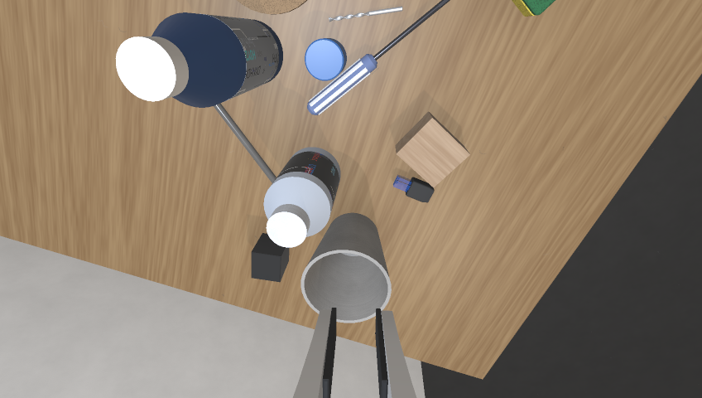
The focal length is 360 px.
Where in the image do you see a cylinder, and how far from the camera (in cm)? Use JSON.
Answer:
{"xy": [325, 59], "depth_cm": 29.2}

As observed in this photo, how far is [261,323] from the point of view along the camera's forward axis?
681mm

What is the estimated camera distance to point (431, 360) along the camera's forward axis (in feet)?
1.522

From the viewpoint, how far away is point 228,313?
67.7 centimetres

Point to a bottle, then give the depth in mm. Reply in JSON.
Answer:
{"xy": [199, 59], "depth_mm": 195}

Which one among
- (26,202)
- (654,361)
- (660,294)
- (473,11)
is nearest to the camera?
(473,11)

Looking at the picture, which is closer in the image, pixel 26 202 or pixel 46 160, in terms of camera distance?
pixel 46 160

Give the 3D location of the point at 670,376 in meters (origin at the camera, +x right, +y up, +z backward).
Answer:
(1.150, -0.640, -1.285)

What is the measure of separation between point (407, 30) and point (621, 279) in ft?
4.034

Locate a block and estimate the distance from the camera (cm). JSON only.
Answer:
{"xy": [431, 150], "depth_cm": 31.8}

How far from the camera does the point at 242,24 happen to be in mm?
253

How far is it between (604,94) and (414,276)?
0.255 metres

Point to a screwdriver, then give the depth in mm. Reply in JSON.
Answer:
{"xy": [359, 70], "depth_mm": 307}

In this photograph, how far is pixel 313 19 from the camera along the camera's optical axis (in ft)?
1.005

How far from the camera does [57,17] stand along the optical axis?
0.322 m

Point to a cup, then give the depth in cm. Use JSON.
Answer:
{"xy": [347, 271], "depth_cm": 38.0}

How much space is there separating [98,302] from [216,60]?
0.602 m

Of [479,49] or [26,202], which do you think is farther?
[26,202]

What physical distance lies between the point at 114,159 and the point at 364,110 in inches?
10.62

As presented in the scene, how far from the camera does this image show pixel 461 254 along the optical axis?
39.4 cm

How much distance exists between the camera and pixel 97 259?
0.436m

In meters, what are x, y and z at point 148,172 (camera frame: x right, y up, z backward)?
(-0.216, 0.028, -0.381)

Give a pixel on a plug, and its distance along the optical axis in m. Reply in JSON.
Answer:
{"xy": [414, 188], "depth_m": 0.351}
